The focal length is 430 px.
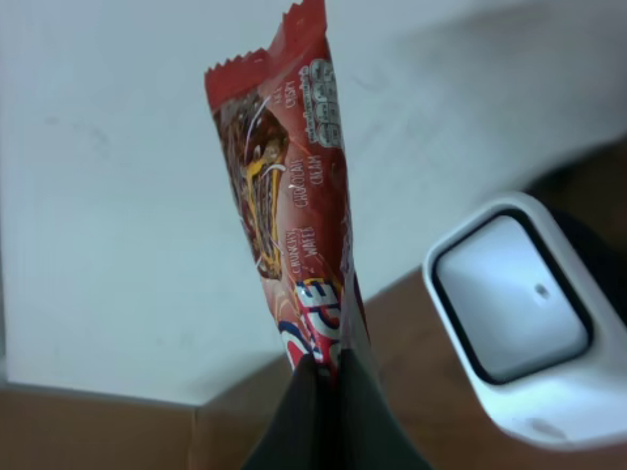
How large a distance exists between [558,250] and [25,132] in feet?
1.133

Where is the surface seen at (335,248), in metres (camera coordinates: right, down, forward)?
(0.004, 0.003, 0.085)

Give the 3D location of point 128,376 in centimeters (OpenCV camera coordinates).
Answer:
(-31.9, 24.5, 73.4)

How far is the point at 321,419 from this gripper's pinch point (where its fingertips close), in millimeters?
22

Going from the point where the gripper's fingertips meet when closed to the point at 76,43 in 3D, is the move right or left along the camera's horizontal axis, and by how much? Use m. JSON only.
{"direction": "left", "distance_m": 0.136}

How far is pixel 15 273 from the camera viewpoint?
463 millimetres

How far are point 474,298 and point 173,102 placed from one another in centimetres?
21.7

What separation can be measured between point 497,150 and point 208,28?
0.193m

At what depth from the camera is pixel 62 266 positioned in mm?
445

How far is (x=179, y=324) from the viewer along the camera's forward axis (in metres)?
0.543

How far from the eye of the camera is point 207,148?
0.966 feet

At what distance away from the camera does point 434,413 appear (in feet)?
1.099

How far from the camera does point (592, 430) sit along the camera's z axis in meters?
0.220

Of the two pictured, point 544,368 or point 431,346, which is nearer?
point 544,368

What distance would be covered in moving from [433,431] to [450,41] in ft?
0.918

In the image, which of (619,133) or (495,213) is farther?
(619,133)

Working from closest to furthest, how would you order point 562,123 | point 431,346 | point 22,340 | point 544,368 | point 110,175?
point 544,368
point 562,123
point 110,175
point 431,346
point 22,340

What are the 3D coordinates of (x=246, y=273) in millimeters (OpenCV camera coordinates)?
(-68, 39, 431)

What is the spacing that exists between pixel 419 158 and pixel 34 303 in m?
0.492

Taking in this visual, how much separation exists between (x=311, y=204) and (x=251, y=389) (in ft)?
2.126

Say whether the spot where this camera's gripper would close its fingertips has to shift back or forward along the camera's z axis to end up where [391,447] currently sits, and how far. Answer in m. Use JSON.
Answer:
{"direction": "back", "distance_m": 0.037}

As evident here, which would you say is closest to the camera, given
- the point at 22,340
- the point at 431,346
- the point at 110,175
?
the point at 110,175

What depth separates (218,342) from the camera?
0.587m

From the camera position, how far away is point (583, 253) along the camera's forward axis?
20.9 cm

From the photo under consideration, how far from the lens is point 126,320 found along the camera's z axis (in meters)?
0.540

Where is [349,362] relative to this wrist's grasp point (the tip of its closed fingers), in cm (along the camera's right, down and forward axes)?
(0.6, -1.0, -1.2)
